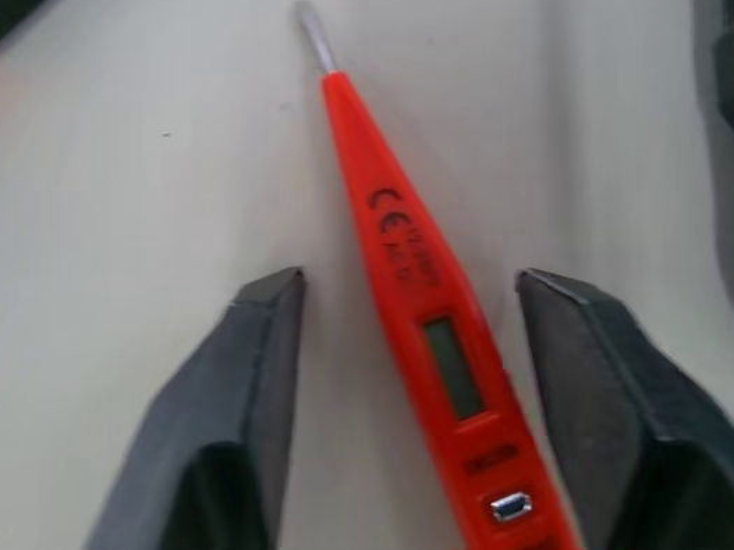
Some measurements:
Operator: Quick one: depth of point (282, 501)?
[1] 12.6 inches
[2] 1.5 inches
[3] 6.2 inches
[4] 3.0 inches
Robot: 4
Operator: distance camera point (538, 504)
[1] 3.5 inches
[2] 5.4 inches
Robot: 1
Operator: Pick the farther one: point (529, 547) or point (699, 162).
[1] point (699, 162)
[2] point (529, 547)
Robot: 1
